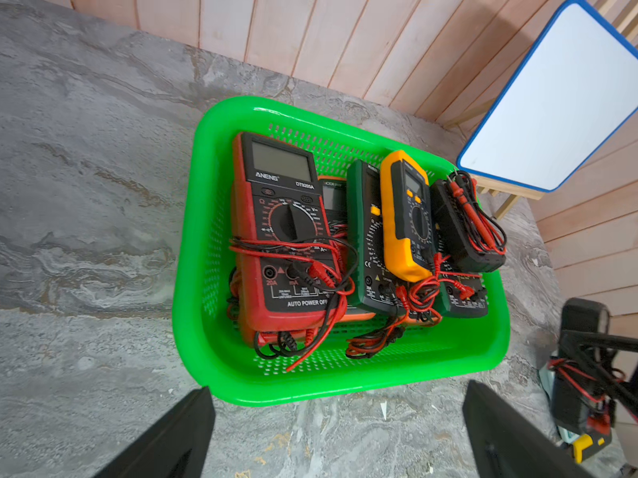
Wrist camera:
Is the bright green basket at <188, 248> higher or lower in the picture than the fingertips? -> higher
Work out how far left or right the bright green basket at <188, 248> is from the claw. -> left: 0.110 m
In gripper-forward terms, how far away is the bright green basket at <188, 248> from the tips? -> 0.113 m
